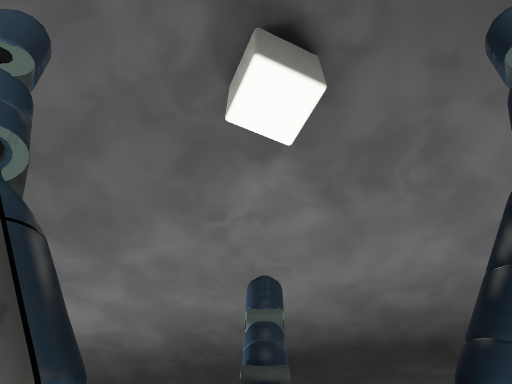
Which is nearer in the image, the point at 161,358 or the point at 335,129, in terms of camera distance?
the point at 335,129

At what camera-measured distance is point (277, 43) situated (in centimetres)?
16.5

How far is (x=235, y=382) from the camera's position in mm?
430

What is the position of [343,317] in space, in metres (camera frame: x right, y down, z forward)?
(0.079, 0.113, 0.335)

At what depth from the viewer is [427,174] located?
0.23 metres

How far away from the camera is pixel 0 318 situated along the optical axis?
5.1 cm

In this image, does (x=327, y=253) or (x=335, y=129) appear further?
(x=327, y=253)

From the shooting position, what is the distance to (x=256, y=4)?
0.17 m

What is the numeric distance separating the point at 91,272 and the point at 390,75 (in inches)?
10.15

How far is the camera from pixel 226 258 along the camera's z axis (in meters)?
0.28

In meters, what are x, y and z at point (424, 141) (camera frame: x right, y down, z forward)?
(0.096, -0.029, 0.211)

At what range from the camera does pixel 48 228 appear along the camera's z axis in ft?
0.86

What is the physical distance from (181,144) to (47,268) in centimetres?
15.8

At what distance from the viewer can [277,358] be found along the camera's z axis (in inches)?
5.55

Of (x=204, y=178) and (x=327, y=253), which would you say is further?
(x=327, y=253)

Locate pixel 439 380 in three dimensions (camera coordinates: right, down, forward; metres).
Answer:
(0.207, 0.213, 0.419)

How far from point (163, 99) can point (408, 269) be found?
0.22 metres

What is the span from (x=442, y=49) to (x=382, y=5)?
0.04 meters

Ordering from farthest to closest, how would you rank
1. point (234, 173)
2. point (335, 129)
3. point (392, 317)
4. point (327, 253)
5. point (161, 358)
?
point (161, 358) > point (392, 317) > point (327, 253) > point (234, 173) > point (335, 129)

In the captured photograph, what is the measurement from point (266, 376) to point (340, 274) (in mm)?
174

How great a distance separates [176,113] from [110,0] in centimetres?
6.0

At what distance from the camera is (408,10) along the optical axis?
0.546 feet

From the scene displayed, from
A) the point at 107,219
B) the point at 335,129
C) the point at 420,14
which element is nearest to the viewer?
the point at 420,14
